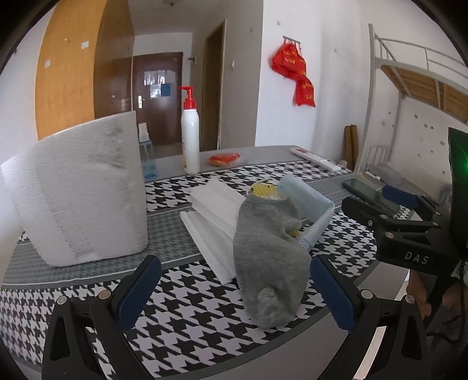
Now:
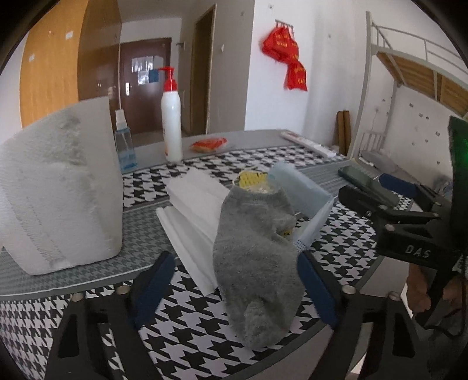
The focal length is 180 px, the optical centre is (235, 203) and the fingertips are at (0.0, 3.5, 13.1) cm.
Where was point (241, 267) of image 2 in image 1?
[256, 256]
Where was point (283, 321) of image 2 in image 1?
[291, 306]
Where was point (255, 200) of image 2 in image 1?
[267, 205]
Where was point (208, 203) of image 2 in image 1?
[227, 207]
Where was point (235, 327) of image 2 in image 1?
[249, 310]
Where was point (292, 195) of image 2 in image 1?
[298, 203]
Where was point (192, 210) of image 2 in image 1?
[213, 213]
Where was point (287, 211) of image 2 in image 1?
[294, 215]
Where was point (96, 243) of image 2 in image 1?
[126, 238]
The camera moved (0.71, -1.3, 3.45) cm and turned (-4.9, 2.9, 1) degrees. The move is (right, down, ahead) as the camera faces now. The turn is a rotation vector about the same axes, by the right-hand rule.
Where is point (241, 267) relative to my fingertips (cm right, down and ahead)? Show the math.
Same point in image 1: (256, 256)
Lens distortion: small
With the camera's turn undone = (256, 256) rotated by (4.9, -2.9, -1) degrees = (247, 239)
Shift in y = 239 − 267 = -28 px
Pixels from centre = 239 − 203 = 36 px
Depth = (focal length × move down − pixels from centre × move ahead) / shift = (180 × (-1.3) − 36 × 3.45) / (-28) = (-234 − 124.2) / (-28) = -358.2 / (-28) = 12.8 cm
Right of the camera ≈ 0.5 cm
Down from the camera ≈ 4.8 cm
From the fingertips = (right, down, depth) − fingertips = (0.5, 4.8, 12.8) − (0.0, 3.5, 13.1) = (0.5, 1.3, -0.3) cm
If I closed now, would that point be between the fingertips? maybe
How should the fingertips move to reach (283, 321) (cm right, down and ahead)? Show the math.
Same point in image 1: (291, 306)
Lens distortion: too large to triangulate
Depth by eye ≈ 11.8 cm
Right of the camera ≈ 3.9 cm
Down from the camera ≈ 9.5 cm
From the fingertips = (right, down, depth) − fingertips = (3.9, 9.5, 11.8) − (0.0, 3.5, 13.1) = (3.9, 6.0, -1.3) cm
If I closed now, would that point be between the fingertips? no
